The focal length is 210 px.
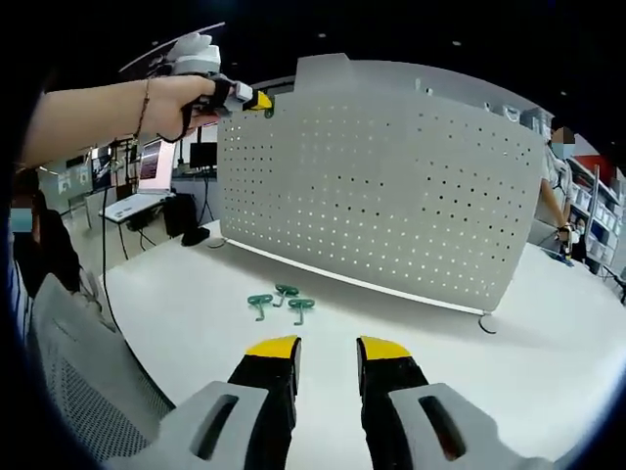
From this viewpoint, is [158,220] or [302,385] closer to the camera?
[302,385]

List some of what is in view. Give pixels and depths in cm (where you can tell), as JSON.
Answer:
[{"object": "worktop", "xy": [548, 333]}, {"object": "perforated panel", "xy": [381, 186], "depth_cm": 33.2}]

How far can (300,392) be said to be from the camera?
0.645 ft

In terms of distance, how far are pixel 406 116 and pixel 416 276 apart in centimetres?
28.6

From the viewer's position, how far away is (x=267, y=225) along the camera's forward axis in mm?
463

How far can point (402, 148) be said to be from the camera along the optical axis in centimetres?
29.5

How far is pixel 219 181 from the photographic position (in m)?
0.49

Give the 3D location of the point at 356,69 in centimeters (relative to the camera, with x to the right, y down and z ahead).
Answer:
(44.1, -242.7, 216.6)

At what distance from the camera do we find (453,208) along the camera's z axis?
29.2cm

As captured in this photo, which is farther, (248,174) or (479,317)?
(248,174)

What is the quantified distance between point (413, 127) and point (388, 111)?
4.9 centimetres

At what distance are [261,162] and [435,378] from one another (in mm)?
506

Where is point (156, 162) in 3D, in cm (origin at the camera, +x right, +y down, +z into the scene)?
(-69.2, -31.9, 58.7)

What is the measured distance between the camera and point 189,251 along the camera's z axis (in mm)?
478

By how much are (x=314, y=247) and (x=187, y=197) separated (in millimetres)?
2507

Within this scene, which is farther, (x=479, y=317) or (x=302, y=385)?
(x=479, y=317)

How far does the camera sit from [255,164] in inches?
16.60

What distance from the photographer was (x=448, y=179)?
28.1 centimetres
